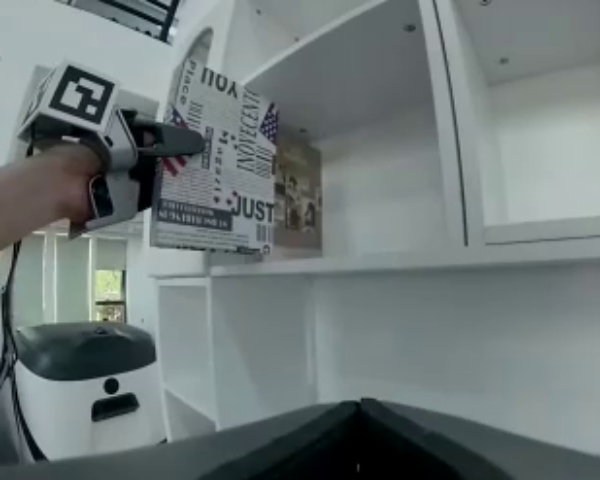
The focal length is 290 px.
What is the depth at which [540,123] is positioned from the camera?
0.344m

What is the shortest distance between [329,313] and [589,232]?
516 mm

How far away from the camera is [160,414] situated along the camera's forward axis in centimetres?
92.3

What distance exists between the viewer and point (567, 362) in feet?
0.928

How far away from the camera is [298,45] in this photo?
388 mm

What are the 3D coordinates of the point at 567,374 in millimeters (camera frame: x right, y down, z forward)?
(370, 189, 280)

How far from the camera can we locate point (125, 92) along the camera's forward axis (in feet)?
5.223

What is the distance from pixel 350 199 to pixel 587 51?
492mm

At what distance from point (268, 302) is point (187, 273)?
15.9cm

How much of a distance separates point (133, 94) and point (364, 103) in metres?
1.707

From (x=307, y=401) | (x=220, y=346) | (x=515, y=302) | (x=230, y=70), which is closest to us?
(x=515, y=302)

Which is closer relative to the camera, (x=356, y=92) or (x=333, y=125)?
(x=356, y=92)

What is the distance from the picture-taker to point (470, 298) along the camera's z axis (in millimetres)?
402

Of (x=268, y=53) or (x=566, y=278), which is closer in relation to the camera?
(x=566, y=278)

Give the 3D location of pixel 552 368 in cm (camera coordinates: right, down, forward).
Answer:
(35.3, 18.3, 29.7)

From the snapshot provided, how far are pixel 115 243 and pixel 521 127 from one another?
23.531 feet

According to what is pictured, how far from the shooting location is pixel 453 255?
0.711ft

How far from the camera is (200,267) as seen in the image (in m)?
0.482

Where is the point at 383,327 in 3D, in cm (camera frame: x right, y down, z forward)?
(15.2, 16.4, 51.4)

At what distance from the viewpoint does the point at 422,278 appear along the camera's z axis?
18.40 inches

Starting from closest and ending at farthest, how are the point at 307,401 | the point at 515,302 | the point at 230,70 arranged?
the point at 515,302 → the point at 230,70 → the point at 307,401

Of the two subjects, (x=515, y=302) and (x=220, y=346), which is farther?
(x=220, y=346)

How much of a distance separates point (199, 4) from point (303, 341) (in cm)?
199.5
